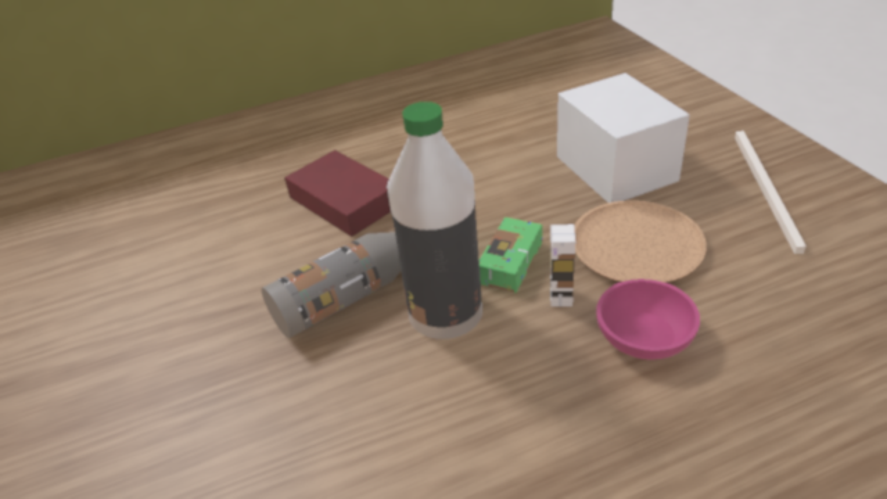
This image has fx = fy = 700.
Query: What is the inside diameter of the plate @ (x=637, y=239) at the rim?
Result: roughly 12 cm
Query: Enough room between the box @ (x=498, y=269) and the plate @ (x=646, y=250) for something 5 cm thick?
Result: no
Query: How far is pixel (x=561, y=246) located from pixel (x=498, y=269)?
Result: roughly 8 cm
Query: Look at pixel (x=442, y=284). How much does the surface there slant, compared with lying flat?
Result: roughly 90°
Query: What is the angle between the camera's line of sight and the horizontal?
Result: roughly 40°
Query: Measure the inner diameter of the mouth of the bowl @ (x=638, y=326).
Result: roughly 8 cm
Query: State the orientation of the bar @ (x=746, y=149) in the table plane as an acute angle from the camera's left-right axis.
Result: roughly 87°
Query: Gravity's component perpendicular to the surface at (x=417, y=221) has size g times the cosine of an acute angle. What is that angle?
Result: roughly 90°
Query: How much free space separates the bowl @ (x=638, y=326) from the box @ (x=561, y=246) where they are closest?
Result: roughly 3 cm
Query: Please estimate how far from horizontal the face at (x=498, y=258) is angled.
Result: roughly 0°
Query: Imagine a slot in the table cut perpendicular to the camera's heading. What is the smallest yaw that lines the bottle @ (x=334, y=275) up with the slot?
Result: roughly 37°
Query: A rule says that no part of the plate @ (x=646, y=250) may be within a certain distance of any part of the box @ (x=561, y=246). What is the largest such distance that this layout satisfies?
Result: roughly 3 cm
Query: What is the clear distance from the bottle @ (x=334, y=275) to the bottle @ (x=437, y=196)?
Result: roughly 2 cm
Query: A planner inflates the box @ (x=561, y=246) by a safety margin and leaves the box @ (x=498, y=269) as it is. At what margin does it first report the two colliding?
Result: roughly 3 cm
